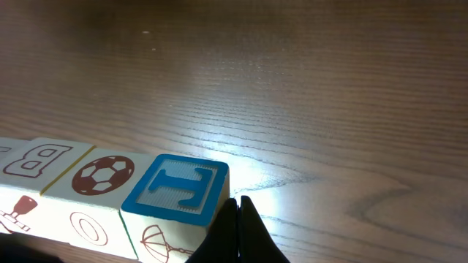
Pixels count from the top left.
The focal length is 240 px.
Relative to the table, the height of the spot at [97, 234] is 160 mm.
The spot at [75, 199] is 163 mm above the table.
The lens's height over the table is 229 mm.
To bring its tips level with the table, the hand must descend 149 mm.
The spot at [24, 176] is 155 mm above the table.
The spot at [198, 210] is 161 mm above the table.
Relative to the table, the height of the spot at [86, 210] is 163 mm.
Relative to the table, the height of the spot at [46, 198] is 163 mm.
